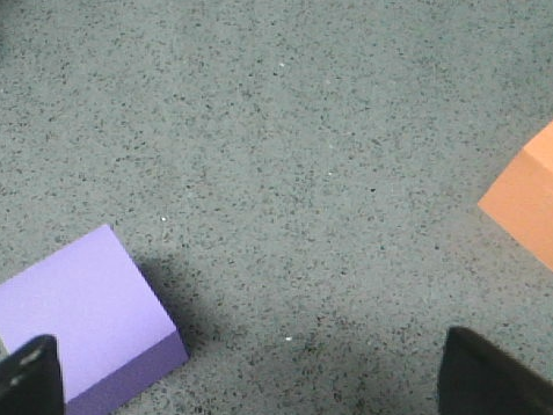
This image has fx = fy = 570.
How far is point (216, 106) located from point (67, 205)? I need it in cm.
Close to 10.8 centimetres.
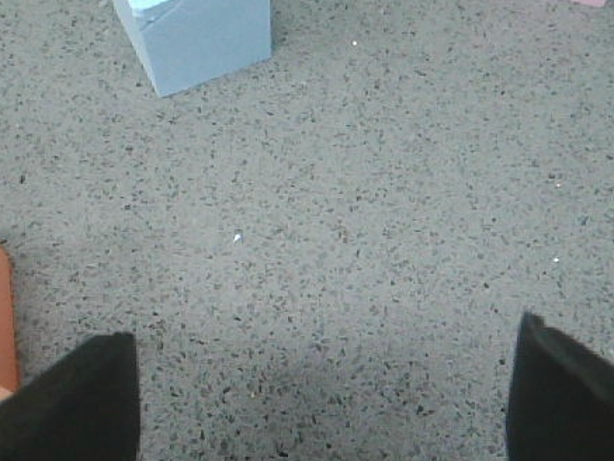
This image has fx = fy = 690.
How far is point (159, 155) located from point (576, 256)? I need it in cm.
Close to 19.5 centimetres.
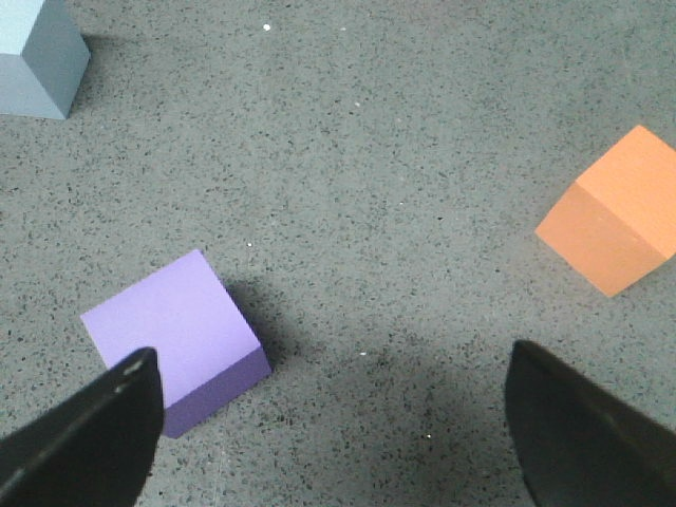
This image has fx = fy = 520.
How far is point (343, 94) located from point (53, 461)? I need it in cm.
Close to 33.4 centimetres.
